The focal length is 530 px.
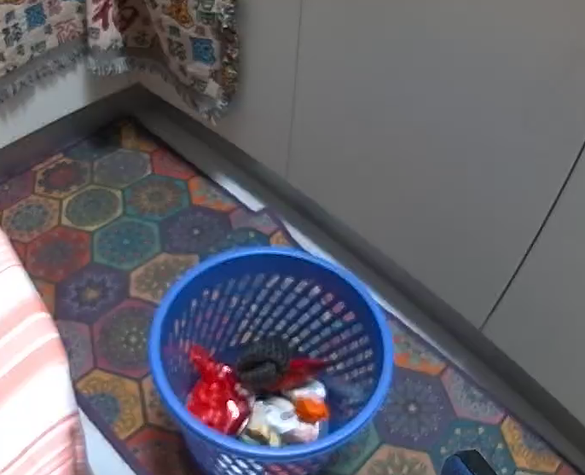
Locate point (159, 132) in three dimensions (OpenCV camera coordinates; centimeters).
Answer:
(-29.3, -24.2, 116.9)

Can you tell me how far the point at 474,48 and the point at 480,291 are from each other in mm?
340

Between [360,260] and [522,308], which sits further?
[360,260]

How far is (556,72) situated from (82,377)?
750 mm

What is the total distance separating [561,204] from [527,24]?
0.682ft

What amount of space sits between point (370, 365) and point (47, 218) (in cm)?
69.7

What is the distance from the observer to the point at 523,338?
2.333ft

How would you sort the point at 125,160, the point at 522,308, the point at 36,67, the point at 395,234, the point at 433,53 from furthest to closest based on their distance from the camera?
the point at 125,160 > the point at 36,67 > the point at 395,234 > the point at 522,308 > the point at 433,53

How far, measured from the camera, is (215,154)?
1.052 metres

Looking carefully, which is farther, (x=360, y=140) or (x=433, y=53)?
(x=360, y=140)

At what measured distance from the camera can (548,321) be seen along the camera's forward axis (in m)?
0.661

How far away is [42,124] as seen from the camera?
1.007 metres

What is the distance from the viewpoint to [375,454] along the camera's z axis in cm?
73.4

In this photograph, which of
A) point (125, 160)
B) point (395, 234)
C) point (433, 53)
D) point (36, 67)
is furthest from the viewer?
point (125, 160)

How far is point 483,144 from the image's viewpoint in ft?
1.984

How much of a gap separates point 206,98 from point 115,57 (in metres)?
0.208

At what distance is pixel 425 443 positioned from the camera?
0.752 metres

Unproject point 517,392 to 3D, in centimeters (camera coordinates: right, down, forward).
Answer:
(37.1, 23.7, 78.7)

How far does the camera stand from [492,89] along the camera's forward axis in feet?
1.828

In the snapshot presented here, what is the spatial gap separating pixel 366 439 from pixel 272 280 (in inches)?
11.31

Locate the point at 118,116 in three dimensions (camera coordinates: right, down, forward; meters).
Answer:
(-0.389, -0.285, 1.158)

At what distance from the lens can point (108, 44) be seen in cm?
89.4
